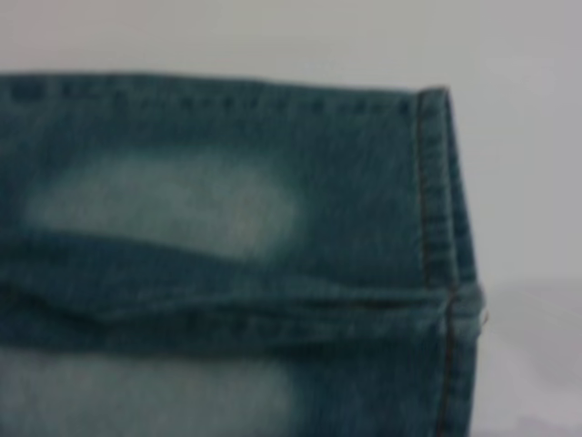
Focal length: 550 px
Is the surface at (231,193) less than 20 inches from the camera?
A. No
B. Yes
B.
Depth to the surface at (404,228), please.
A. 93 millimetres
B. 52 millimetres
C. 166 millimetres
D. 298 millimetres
D.
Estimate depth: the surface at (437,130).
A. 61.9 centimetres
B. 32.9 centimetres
B.
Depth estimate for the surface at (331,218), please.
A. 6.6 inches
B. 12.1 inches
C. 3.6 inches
B.
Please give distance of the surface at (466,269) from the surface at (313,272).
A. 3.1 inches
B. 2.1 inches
A.
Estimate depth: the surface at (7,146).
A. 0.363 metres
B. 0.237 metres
A.
